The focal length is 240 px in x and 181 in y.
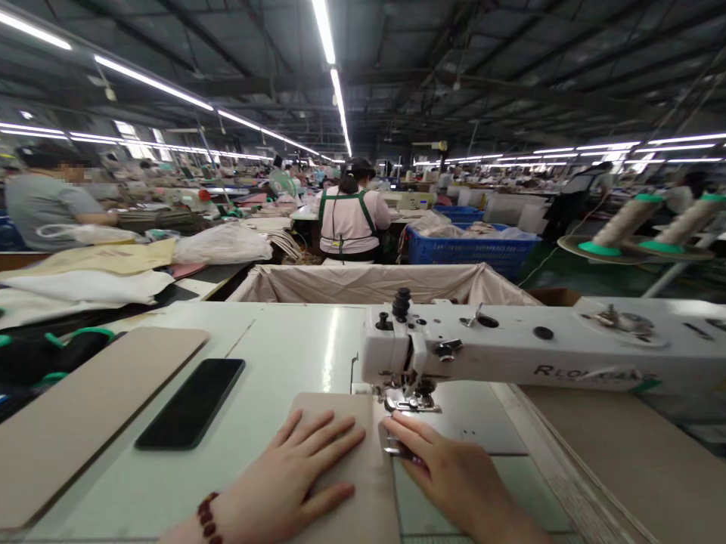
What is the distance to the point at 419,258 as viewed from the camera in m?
1.44

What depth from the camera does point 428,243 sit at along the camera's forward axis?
135.3 cm

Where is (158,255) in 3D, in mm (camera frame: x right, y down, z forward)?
(-751, -83, 882)

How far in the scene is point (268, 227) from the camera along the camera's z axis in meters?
1.42

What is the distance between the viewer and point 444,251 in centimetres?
137.2

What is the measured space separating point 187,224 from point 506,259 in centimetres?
170.1

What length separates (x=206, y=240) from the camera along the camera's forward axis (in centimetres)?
92.2

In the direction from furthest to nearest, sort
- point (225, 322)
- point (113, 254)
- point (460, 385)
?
point (113, 254) → point (225, 322) → point (460, 385)

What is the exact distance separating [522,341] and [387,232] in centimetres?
169.2

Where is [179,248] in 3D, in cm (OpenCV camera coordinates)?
(-65.4, -11.1, 85.5)

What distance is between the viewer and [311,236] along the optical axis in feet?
7.17

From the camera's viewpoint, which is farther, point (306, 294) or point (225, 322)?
point (306, 294)

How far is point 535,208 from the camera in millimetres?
3857

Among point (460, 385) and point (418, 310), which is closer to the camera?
point (418, 310)

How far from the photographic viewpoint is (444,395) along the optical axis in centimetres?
38.3

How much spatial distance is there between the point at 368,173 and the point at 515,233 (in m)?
0.98

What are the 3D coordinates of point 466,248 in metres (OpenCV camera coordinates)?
(0.589, -0.176, 1.361)

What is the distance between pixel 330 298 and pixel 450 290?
52.7 centimetres

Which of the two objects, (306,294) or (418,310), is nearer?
(418,310)

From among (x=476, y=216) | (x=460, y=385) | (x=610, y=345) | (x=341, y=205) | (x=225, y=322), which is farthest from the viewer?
(x=476, y=216)

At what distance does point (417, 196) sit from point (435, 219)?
1.764 feet

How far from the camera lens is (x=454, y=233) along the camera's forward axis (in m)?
1.31

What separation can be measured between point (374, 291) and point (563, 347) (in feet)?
2.63
